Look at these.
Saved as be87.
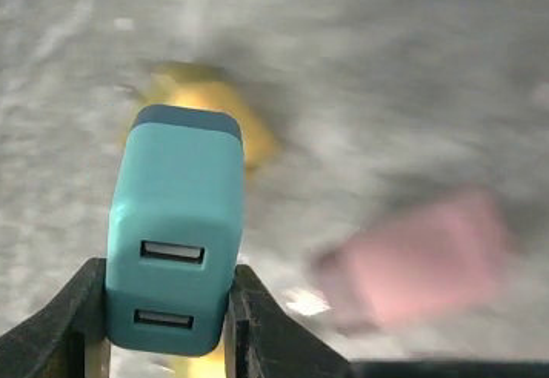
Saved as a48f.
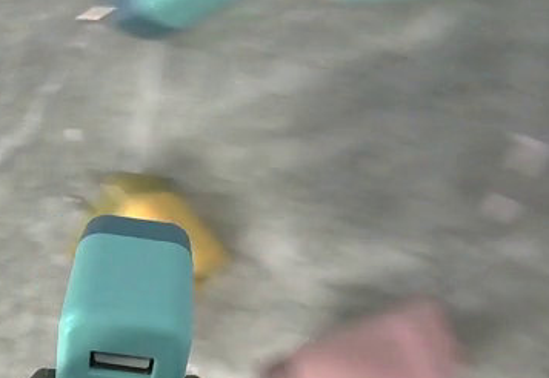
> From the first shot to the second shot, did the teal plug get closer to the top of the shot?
no
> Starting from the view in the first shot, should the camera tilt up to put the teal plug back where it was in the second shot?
yes
